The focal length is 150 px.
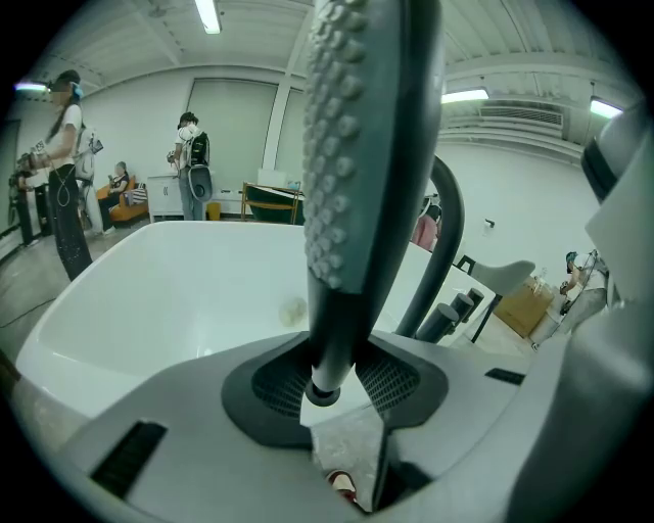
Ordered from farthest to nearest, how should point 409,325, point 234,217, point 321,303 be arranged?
point 234,217, point 409,325, point 321,303

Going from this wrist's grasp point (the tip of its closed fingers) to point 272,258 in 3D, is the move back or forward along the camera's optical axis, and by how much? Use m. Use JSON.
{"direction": "forward", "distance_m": 0.583}

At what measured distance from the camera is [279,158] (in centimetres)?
236.2

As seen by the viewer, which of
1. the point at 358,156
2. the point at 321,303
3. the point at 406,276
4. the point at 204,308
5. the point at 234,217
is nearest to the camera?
the point at 358,156

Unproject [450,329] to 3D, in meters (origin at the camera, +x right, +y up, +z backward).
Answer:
(0.192, -0.111, -0.197)

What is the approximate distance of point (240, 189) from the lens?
2349 millimetres

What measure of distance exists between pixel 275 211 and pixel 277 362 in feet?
7.276

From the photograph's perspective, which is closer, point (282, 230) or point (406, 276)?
point (282, 230)

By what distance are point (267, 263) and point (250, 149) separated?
2.556 m

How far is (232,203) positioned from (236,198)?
11.2 centimetres

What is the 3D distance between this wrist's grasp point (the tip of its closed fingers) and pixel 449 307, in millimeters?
218

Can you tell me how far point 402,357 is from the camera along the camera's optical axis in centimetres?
6.4

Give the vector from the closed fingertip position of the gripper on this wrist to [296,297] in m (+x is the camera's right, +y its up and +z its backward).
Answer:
(-0.176, -0.139, -0.657)

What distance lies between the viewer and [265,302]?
70.6cm

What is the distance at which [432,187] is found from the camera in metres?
2.716

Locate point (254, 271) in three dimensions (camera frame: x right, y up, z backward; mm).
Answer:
(-344, -50, -668)

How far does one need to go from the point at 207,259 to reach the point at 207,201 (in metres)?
2.261

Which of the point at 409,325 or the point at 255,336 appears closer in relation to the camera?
the point at 409,325

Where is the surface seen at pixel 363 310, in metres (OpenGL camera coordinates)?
(0.014, -0.021, -0.064)

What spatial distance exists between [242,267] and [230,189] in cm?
244.9

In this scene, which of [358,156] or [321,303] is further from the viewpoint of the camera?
[321,303]

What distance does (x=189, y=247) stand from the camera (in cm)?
52.8

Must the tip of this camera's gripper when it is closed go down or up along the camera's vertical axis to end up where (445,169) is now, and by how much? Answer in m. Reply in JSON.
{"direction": "up", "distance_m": 0.153}

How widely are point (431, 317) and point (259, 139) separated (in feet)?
10.221

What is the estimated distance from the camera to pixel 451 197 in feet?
0.436

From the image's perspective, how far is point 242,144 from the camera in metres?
1.994

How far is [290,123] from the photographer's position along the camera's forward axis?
2.112 meters
